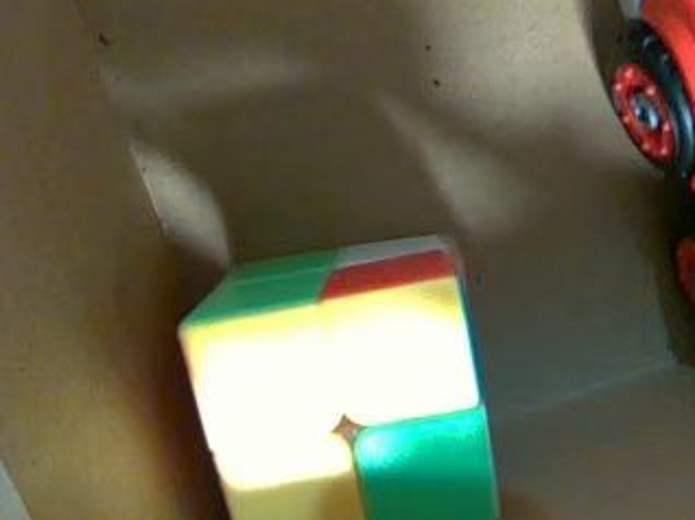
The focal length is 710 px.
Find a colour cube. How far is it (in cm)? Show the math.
Location: (324, 337)
Edges: (203, 423), (477, 376)
Apparent size = √((477 − 203)² + (423 − 376)²) = 278 px
Actual size ≈ 4.9 cm
Depth = focal length × actual size ÷ apparent size = 710 × 4.9 ÷ 278 = 12.5 cm
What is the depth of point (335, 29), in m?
0.16
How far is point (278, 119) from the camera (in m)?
0.16
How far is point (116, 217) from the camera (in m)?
0.14
